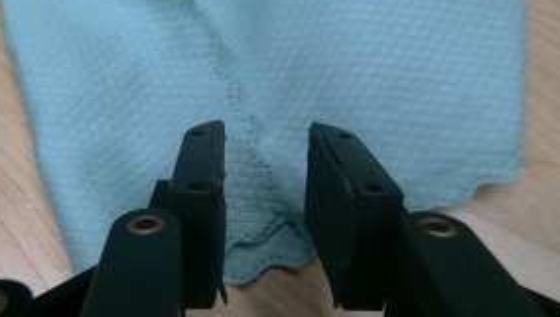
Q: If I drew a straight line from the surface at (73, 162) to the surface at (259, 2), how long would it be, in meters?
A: 0.068
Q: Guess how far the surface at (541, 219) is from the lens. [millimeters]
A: 117
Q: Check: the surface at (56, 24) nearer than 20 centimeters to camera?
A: yep
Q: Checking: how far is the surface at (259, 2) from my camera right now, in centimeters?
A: 12.3
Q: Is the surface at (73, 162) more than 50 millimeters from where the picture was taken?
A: yep
